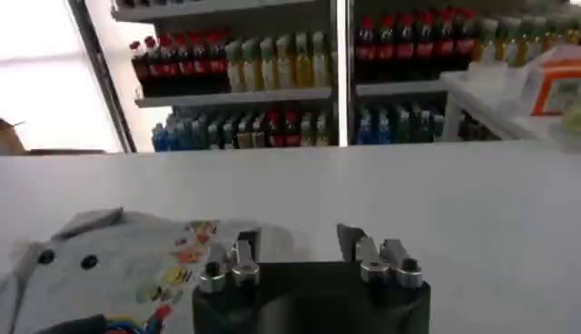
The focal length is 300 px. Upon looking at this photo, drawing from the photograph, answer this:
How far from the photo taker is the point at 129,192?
45.5cm

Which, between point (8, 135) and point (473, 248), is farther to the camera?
point (8, 135)

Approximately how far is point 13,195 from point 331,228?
0.523 meters

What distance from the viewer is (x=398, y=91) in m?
1.161

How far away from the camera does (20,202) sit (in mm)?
461

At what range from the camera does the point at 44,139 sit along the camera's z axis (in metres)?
2.373

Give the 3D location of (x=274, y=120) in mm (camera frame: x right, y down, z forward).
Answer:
(-85, -230, 1320)

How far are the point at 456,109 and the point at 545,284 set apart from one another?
2.871ft

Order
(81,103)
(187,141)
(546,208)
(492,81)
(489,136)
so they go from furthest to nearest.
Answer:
(81,103) > (187,141) > (489,136) > (492,81) > (546,208)

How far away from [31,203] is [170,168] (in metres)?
0.206

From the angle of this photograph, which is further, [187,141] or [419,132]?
[187,141]

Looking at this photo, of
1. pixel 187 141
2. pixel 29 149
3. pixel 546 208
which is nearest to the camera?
pixel 546 208

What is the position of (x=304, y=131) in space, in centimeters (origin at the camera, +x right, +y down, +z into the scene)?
(4.6, -18.0, 130.4)

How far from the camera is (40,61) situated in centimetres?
206.8

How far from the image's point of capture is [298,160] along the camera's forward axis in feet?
1.649

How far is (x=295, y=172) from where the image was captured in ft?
1.522

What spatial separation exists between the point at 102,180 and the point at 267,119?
3.156 ft

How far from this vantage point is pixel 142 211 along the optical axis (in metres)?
0.401

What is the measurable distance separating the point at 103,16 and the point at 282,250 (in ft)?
7.313

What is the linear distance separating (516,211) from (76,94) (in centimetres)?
263.2

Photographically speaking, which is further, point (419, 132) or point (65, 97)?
point (65, 97)

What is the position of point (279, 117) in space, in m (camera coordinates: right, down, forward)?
(-0.066, -0.247, 1.346)

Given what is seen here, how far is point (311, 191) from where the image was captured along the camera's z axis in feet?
1.359
